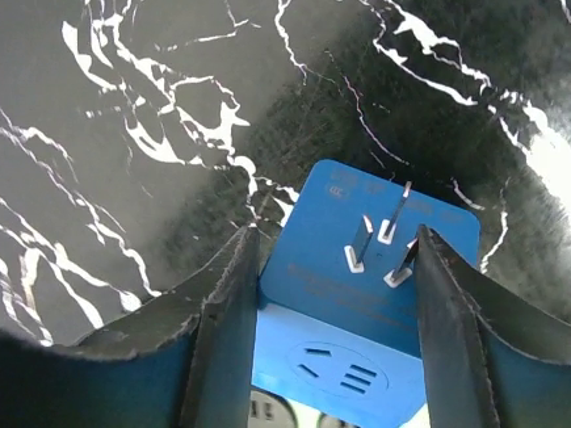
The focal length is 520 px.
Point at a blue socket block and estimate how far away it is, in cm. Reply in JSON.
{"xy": [338, 352], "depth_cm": 14.3}
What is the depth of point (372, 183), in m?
0.169
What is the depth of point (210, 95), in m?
0.217
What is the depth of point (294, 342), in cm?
14.5
